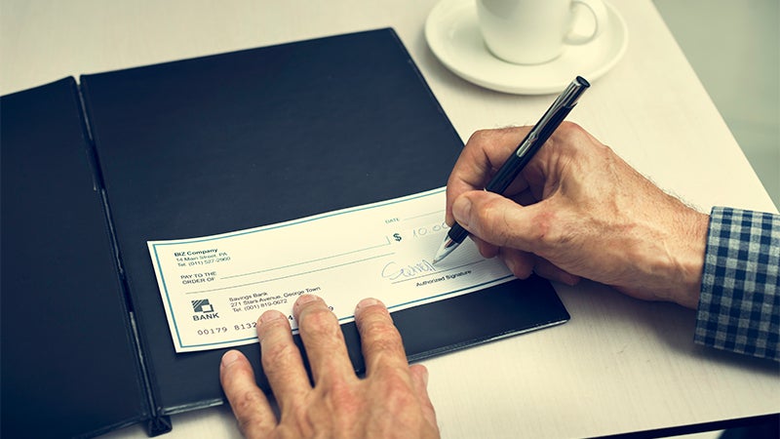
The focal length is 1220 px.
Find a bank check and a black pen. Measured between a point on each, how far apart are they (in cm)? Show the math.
Bank check: pixel (317, 267), depth ≈ 65.3 cm
Black pen: pixel (521, 156), depth ≈ 63.9 cm
Gap across the image ≈ 12.3 cm
Depth gap = 65.3 − 63.9 = 1.4 cm
Straight-line distance = √(gap across the image² + depth gap²) = √(12.3² + 1.4²) = 12.4 cm
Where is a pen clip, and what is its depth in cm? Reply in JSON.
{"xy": [554, 111], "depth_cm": 61.7}
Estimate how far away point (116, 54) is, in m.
0.816
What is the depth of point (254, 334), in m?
0.625
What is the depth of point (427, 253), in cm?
66.5
